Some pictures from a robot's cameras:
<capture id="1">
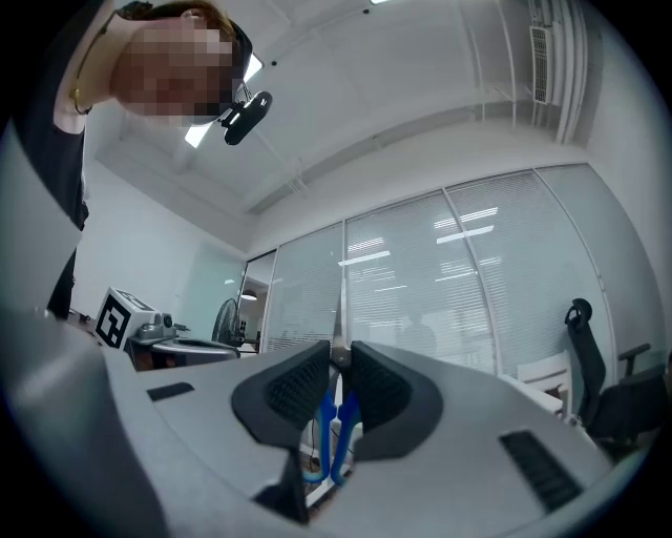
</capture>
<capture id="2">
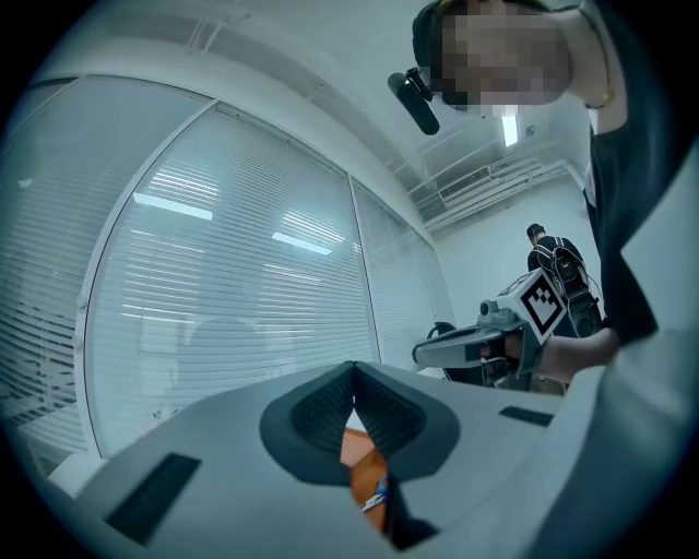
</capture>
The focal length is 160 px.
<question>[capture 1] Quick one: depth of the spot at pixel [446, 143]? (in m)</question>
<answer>1.36 m, roughly.</answer>
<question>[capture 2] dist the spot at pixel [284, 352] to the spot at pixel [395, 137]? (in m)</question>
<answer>I get 2.48 m.</answer>
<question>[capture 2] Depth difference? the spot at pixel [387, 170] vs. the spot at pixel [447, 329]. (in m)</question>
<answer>About 1.13 m.</answer>
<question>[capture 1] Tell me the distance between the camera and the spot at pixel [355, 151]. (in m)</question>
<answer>1.94 m or so.</answer>
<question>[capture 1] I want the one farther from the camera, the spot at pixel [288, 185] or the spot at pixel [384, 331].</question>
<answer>The spot at pixel [288, 185], I'd say.</answer>
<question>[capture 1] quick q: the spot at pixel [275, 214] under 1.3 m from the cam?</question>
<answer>No</answer>
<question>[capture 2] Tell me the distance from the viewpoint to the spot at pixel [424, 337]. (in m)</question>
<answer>Around 1.27 m.</answer>
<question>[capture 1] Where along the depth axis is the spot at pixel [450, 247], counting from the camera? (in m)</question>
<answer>I'd say 1.05 m.</answer>
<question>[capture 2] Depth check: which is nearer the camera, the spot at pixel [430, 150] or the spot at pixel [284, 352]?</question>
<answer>The spot at pixel [284, 352] is the nearer one.</answer>
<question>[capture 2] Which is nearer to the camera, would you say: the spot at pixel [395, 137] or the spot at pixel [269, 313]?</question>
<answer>The closer one is the spot at pixel [269, 313].</answer>
